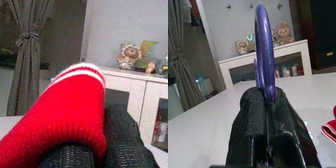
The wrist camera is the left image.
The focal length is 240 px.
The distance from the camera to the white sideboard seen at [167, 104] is 40.4 inches.
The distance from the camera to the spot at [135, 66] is 52.8 inches.
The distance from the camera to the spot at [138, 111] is 41.8 inches.
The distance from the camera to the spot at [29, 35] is 59.9 inches.
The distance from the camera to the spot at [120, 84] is 42.5 inches.
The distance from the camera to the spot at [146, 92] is 40.9 inches.
